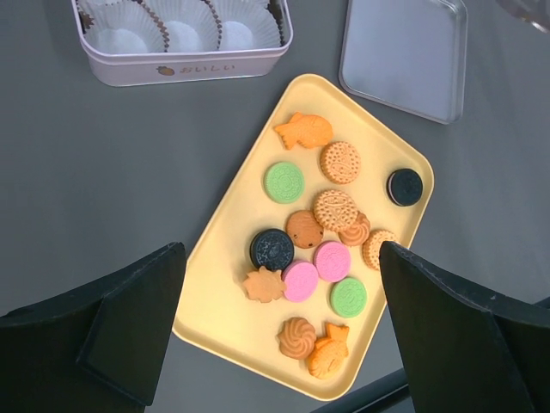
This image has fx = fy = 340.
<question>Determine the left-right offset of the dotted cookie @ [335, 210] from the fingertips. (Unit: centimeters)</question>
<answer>5.8 centimeters right, more or less.</answer>
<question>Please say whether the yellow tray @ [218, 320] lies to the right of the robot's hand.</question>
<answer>no</answer>
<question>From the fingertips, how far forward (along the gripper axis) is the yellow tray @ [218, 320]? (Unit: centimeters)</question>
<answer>Still 4.4 centimeters.</answer>
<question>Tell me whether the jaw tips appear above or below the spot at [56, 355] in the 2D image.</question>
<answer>The jaw tips appear above the spot at [56, 355] in the 2D image.</answer>
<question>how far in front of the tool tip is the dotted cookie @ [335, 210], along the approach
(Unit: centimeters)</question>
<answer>Approximately 15.0 centimeters.</answer>
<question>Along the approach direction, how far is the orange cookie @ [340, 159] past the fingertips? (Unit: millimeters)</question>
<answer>204 millimeters ahead.</answer>
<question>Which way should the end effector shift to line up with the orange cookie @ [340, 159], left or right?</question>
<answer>Right, as far as I can tell.</answer>
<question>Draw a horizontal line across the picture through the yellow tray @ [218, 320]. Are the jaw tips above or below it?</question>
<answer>The jaw tips appear above the yellow tray @ [218, 320] in the picture.</answer>
